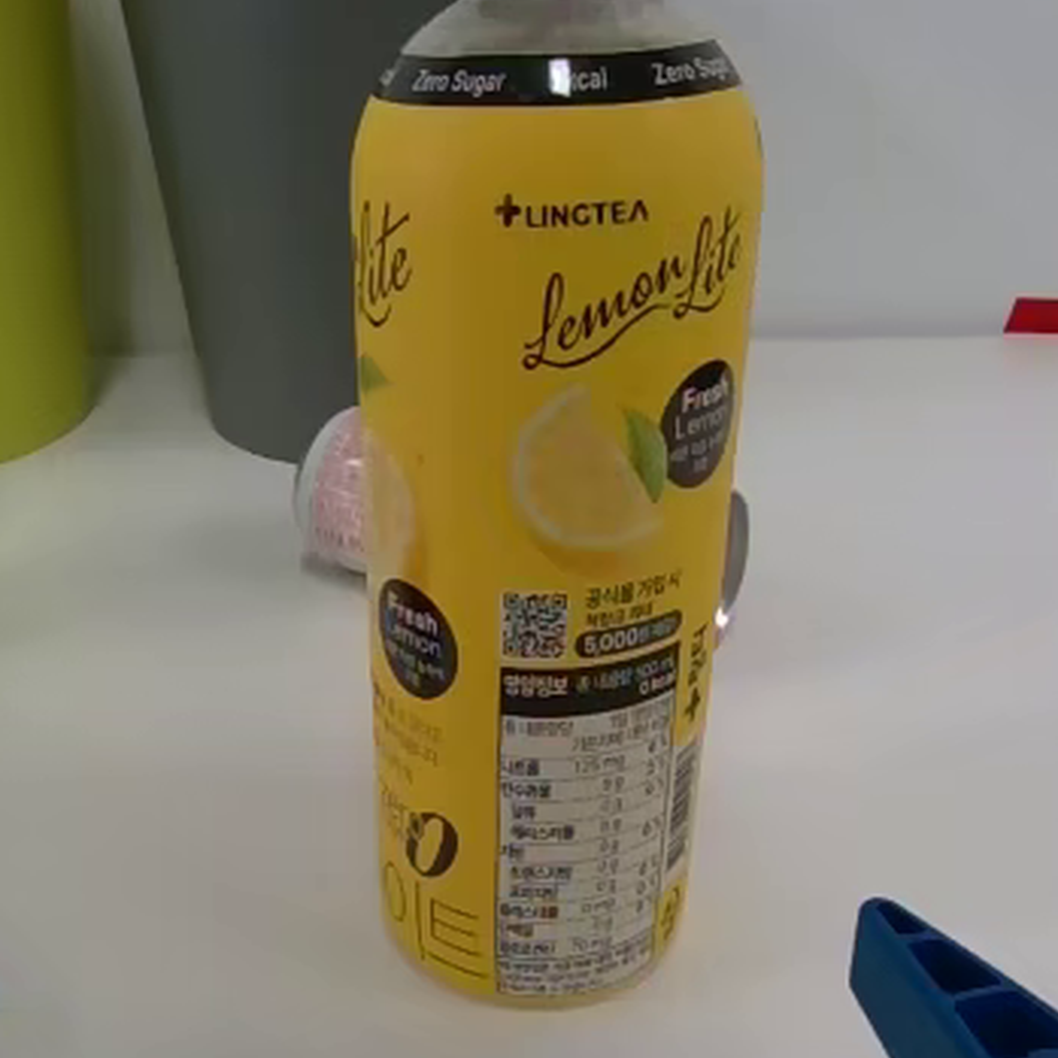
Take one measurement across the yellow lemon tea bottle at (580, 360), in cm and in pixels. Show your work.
Physical span ≈ 5.9 cm
Opposite edges: (359, 360), (744, 360)
Span in the image = 744 − 359 = 385 px
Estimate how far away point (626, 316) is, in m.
0.16
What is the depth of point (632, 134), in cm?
15.4
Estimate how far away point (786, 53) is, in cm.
55.2
